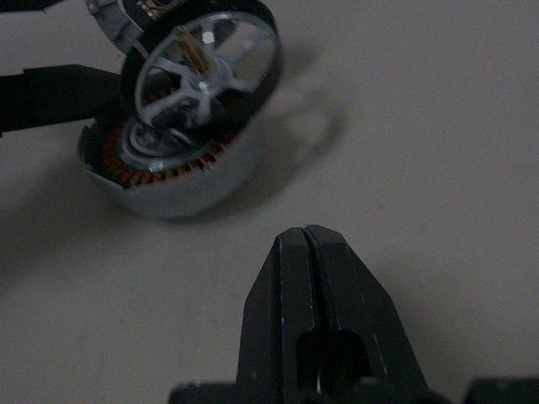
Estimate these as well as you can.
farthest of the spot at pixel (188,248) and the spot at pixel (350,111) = spot at pixel (350,111)
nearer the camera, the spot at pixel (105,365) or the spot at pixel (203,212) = spot at pixel (105,365)
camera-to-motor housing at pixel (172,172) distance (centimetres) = 16
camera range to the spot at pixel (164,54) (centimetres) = 17
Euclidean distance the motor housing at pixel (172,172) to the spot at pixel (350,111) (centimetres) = 12
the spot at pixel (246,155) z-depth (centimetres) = 17
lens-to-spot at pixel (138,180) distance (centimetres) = 16
